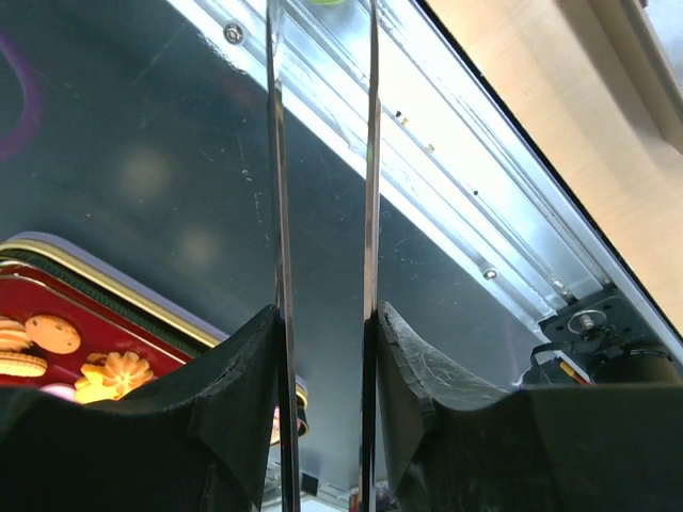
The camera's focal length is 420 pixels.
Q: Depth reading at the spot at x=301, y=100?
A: 0.249 metres
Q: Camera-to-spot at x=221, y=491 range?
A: 0.070 metres
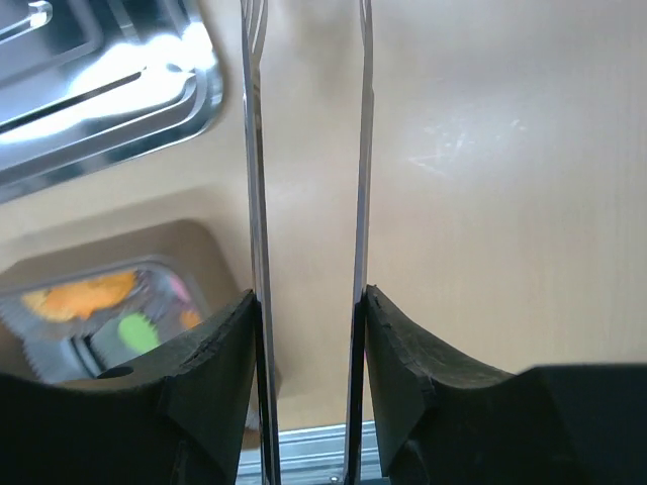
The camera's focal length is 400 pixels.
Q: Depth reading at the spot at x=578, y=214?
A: 0.269 metres
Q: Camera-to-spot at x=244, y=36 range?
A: 0.228 metres
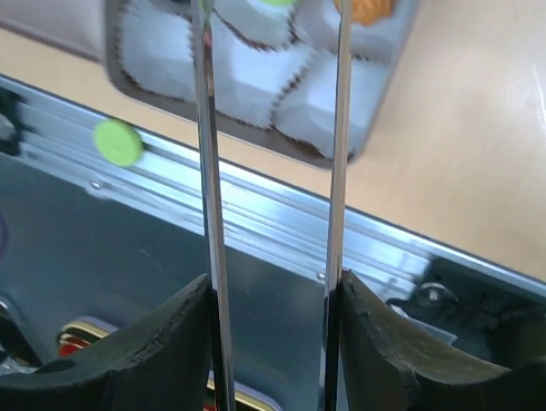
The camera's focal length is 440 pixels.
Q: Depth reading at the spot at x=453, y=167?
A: 0.311 metres
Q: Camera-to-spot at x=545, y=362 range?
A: 0.032 metres
